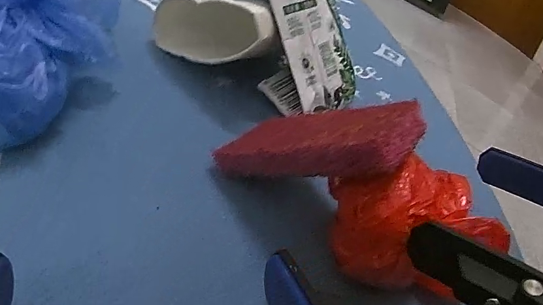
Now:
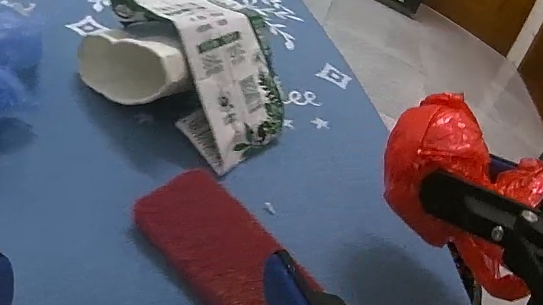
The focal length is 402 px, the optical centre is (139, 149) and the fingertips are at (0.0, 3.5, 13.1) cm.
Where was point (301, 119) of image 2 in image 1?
[366, 90]
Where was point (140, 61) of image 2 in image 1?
[228, 20]
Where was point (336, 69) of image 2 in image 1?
[391, 49]
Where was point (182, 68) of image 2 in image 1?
[271, 26]
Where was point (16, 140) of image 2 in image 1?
[97, 97]
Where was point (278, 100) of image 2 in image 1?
[350, 67]
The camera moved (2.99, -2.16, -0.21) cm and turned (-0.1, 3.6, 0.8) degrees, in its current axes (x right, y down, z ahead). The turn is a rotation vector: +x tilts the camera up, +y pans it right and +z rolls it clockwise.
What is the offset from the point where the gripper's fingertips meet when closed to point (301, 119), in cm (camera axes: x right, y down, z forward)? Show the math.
Match in image 1: (366, 90)
Lens distortion: too large to triangulate
Depth by eye ≈ 24.1 cm
Right of the camera ≈ 10.3 cm
Down from the camera ≈ -1.9 cm
Offset = (right, down, depth) − fingertips = (10.3, -1.9, 24.1) − (0.0, 3.5, 13.1) = (10.3, -5.4, 11.0) cm
Between the fingers? no
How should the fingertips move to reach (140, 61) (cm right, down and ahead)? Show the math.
Match in image 1: (228, 20)
Lens distortion: too large to triangulate
Depth by eye ≈ 18.5 cm
Right of the camera = (x − centre x) × depth / focal length = (140 − 139) × 18.5 / 402 = 0.0 cm
Down from the camera = (y − centre y) × depth / focal length = (61 − 149) × 18.5 / 402 = -4.0 cm
Offset = (right, down, depth) − fingertips = (0.0, -4.0, 18.5) − (0.0, 3.5, 13.1) = (0.0, -7.5, 5.4) cm
Between the fingers? no
